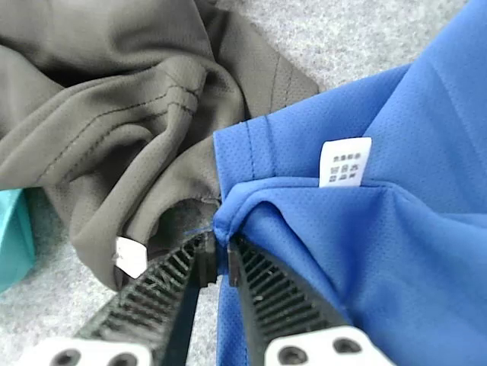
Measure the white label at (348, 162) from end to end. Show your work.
True size ≈ 1.4 cm
Edges: (319, 162), (367, 162)
Apparent size = 367 − 319 = 48 px
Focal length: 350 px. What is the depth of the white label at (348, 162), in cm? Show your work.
Distance = focal length × true size / apparent size = 350 × 1.4 / 48 = 10.2 cm
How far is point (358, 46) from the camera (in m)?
0.14
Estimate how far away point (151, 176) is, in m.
0.12
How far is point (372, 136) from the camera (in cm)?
11.5
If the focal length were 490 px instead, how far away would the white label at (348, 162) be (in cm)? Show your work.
Distance = focal length × true size / apparent size = 490 × 1.4 / 48 = 14.3 cm
